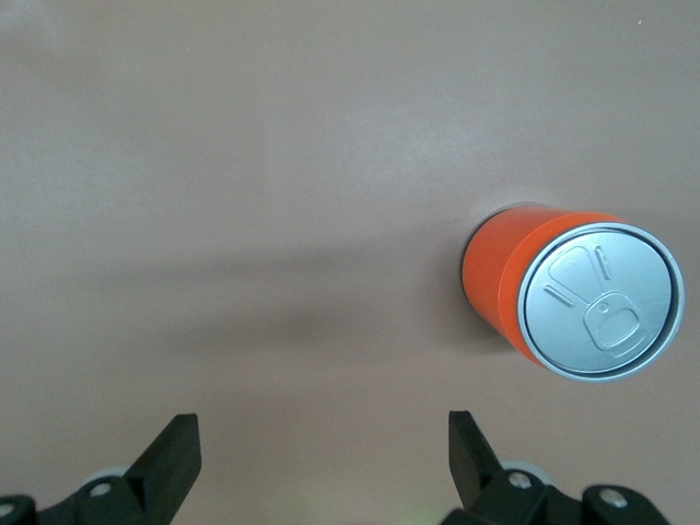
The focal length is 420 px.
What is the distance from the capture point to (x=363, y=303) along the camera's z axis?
630 mm

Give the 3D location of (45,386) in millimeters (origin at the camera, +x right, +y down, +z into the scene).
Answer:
(-486, 193, 662)

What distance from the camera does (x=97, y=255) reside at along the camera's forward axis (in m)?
0.623

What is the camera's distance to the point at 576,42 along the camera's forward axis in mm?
560

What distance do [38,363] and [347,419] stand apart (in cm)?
49.0

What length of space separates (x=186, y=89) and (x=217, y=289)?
0.935 ft

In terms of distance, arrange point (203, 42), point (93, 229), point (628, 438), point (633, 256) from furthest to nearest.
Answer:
point (628, 438)
point (93, 229)
point (203, 42)
point (633, 256)

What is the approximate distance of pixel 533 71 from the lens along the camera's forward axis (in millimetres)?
568

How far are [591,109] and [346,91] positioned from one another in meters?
0.337

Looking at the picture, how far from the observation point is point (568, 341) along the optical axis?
1.413 feet

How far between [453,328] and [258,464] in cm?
38.1

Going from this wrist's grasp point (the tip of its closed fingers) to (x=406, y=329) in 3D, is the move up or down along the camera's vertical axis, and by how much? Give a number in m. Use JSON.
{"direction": "down", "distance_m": 0.039}

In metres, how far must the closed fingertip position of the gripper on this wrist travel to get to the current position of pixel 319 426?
0.540

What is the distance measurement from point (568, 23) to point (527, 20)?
5.4 centimetres

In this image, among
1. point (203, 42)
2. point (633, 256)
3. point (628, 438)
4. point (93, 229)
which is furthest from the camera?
point (628, 438)

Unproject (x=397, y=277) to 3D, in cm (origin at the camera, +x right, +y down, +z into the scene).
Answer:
(6.6, 1.9, 62.2)

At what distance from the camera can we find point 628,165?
1.923ft

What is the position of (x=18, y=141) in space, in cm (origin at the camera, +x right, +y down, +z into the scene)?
(-47.5, -17.4, 59.5)

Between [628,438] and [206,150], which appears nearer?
[206,150]

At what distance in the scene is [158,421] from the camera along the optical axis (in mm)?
669

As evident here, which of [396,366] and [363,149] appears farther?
[396,366]

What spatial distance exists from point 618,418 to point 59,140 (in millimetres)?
930

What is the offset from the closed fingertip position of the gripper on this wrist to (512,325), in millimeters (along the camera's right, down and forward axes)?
(181, 6, 287)

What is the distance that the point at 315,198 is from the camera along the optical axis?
1.982ft

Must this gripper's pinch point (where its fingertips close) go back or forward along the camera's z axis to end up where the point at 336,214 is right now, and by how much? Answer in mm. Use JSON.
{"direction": "forward", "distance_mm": 444}

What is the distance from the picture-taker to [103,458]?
68.4 centimetres
